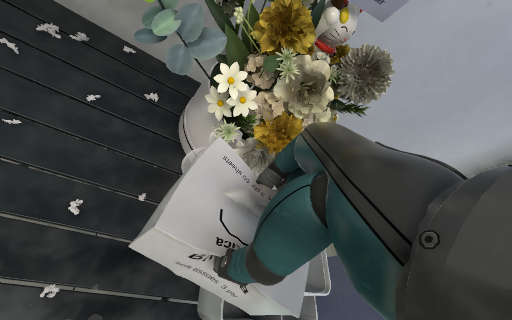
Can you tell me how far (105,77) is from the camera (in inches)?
14.72

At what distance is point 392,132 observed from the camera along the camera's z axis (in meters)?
0.679

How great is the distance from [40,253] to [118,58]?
320 mm

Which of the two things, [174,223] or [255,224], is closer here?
[174,223]

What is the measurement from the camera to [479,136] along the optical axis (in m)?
0.683

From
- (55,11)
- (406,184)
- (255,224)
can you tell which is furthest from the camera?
(55,11)

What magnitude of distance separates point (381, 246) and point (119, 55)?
0.490m

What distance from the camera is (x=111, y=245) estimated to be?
277 millimetres

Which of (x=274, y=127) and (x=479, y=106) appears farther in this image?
(x=479, y=106)

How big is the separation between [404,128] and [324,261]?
0.524m

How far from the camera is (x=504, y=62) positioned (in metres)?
0.490

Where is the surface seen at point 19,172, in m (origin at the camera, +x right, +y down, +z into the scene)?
(-0.264, 0.014, 0.259)

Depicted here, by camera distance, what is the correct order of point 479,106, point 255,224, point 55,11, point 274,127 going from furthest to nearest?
point 479,106 → point 55,11 → point 274,127 → point 255,224

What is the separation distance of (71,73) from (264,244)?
405 mm

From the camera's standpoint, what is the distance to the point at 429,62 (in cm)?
49.5

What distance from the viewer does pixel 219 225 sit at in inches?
5.90

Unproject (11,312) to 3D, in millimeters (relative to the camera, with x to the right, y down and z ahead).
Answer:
(-223, 139, 211)

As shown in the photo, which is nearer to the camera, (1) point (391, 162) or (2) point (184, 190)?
(1) point (391, 162)

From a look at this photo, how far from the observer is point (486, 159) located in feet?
2.546

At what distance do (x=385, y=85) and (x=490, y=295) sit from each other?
0.294 meters

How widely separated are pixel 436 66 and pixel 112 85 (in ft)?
2.100

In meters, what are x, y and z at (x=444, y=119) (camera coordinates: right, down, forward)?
(0.512, -0.110, 0.631)

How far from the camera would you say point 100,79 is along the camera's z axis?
372 mm
